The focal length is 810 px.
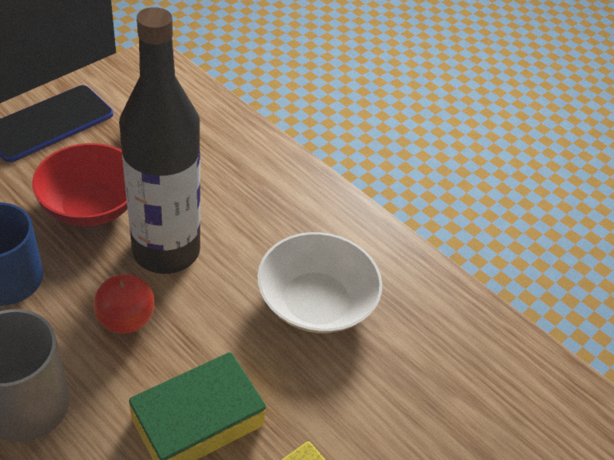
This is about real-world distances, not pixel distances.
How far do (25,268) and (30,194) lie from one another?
154 millimetres

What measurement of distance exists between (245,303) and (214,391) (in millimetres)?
138

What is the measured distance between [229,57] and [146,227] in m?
1.865

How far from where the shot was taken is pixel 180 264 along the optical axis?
0.878 meters

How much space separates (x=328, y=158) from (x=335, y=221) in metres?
1.387

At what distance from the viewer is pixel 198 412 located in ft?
2.405

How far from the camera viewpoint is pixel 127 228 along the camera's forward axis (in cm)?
91.8

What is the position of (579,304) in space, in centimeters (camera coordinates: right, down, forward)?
(69.6, 19.1, 205.6)

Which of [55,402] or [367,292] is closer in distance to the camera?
[55,402]

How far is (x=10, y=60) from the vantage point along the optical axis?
1173 mm

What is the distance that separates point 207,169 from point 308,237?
183 millimetres

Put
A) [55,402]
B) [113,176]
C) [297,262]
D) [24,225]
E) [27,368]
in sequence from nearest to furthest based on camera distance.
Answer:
[55,402], [27,368], [24,225], [297,262], [113,176]

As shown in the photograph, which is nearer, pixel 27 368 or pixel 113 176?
pixel 27 368

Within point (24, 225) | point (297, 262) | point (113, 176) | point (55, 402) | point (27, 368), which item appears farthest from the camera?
point (113, 176)

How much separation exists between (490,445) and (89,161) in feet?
1.805

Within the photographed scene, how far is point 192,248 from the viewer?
87.4cm

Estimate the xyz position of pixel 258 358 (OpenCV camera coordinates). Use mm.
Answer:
(-50, 131, 820)

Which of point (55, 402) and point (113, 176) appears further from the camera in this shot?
point (113, 176)

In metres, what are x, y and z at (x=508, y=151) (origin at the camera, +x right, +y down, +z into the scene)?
(0.607, -0.237, 2.428)

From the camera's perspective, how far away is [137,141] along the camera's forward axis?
74.3 cm

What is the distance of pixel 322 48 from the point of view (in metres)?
2.686

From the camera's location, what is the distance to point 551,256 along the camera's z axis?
2.158 meters

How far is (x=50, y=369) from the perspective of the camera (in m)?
0.691
